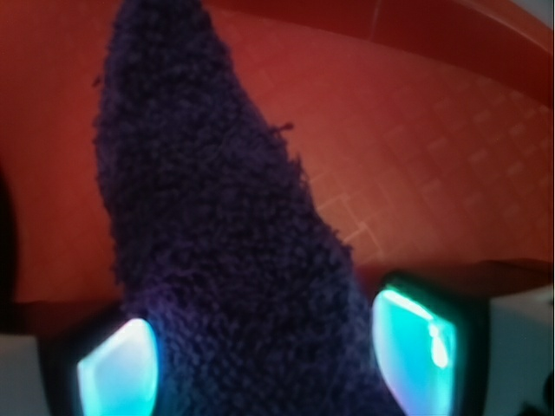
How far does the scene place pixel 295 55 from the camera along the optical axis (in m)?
0.075

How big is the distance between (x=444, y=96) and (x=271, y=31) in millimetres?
50

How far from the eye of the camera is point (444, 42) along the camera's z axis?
0.240ft

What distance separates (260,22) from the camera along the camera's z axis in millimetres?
75

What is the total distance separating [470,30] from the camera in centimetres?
7.0

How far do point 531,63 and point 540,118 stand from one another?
0.053 feet

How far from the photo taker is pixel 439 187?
2.81 inches

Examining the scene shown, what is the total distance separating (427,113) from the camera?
74 mm

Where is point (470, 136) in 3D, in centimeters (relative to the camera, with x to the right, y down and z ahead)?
(5.6, -2.0, 7.3)

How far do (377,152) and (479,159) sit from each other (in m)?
0.028

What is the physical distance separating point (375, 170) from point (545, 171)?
5.1cm

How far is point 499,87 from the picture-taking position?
7.5 cm

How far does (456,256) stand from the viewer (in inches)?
2.73

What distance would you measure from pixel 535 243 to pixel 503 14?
6.3 cm

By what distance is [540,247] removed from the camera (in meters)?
0.070

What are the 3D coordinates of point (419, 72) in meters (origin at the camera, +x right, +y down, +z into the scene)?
(0.042, -0.038, 0.075)

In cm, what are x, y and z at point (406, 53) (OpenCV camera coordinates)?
(3.9, -4.4, 7.5)
